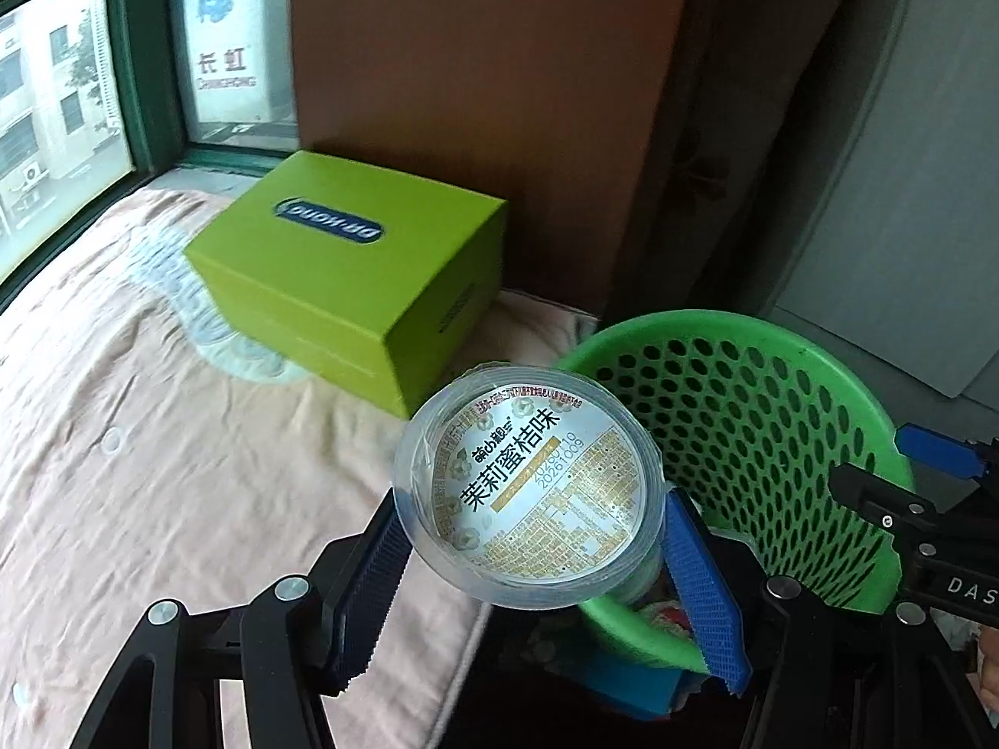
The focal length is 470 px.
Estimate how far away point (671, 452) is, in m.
0.449
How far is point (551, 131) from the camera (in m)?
0.283
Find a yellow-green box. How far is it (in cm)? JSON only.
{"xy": [362, 272], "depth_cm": 25.6}
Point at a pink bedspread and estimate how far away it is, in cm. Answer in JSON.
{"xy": [200, 493], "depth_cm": 24.4}
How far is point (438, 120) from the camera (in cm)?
29.9
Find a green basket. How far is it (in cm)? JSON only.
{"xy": [749, 411], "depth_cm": 38.5}
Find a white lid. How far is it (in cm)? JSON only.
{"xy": [528, 480], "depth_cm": 11.8}
